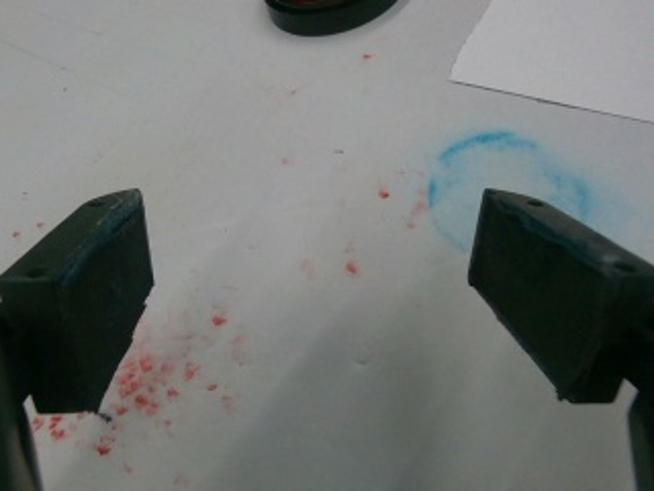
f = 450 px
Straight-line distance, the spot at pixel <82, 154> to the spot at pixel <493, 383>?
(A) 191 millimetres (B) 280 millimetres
A
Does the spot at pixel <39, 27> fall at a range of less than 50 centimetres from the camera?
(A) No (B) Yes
B
